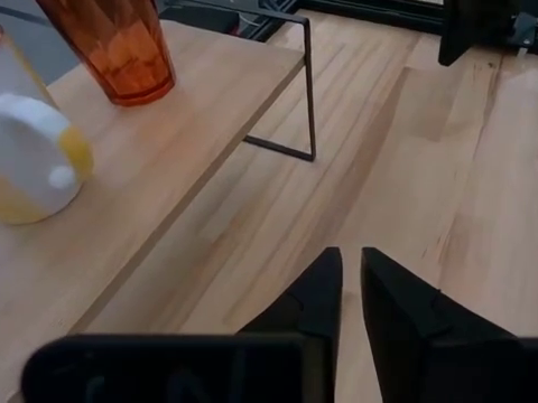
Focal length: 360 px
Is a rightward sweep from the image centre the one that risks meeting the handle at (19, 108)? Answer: no
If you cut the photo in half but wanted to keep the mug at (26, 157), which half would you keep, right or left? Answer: left
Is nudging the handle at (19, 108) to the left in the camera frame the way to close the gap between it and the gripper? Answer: no
